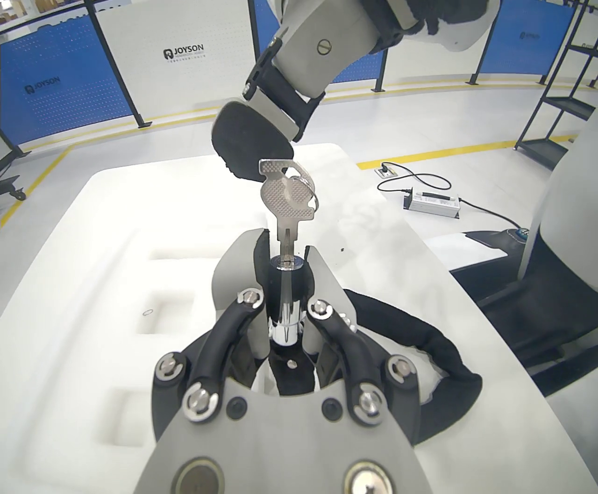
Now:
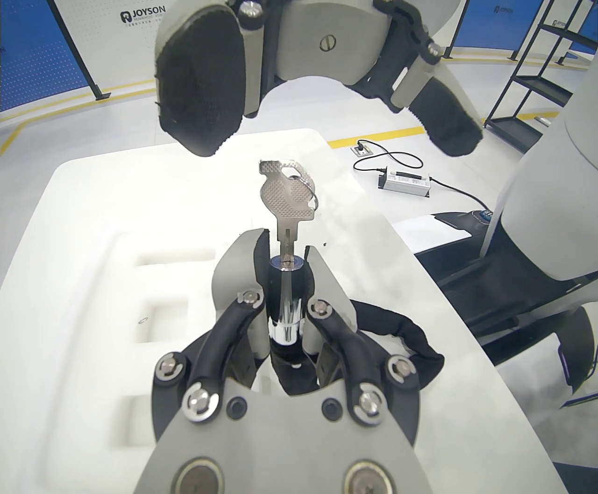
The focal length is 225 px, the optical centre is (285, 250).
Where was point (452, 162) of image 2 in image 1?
[483, 183]
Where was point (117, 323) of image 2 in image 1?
[121, 313]
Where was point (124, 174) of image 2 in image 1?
[152, 181]
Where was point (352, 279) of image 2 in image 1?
[373, 288]
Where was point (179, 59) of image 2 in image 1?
moved
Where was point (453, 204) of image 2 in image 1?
[485, 225]
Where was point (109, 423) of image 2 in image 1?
[96, 416]
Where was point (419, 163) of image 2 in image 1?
[447, 185]
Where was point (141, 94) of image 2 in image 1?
[179, 123]
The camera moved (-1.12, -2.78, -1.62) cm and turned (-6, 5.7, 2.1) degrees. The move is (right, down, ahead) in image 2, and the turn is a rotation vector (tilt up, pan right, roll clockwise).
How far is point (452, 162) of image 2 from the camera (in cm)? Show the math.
Match in image 1: (483, 183)
Lens distortion: too large to triangulate
Estimated depth ≈ 152.9 cm
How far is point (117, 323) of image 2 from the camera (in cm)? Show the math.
Match in image 1: (121, 313)
Lens distortion: too large to triangulate
Estimated depth ≈ 23.1 cm
